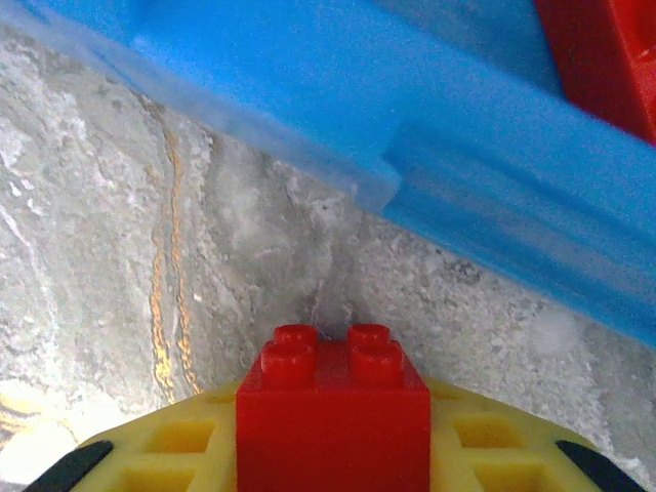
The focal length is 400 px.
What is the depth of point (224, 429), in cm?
6.8
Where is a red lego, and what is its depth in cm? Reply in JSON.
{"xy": [333, 414], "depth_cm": 6.2}
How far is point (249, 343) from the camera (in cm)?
9.5
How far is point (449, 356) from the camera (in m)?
0.097
